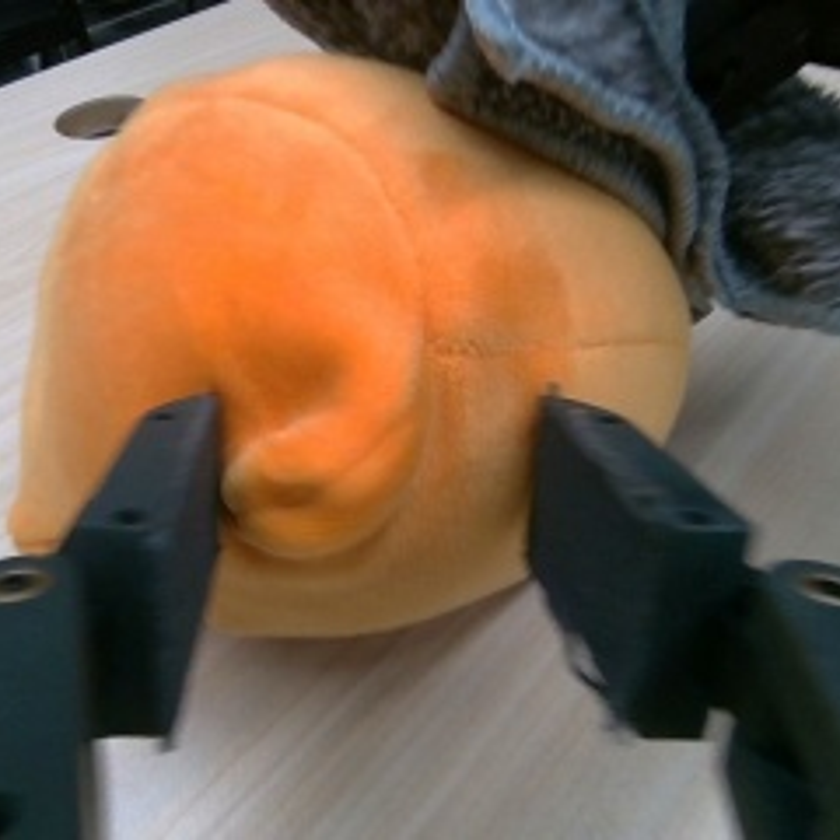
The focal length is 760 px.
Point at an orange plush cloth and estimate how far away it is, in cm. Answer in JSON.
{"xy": [327, 260], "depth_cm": 9.9}
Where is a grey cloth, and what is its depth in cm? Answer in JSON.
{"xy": [796, 201], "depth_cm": 13.2}
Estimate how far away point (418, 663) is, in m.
0.168
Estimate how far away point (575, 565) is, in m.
0.093
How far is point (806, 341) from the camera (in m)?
0.233
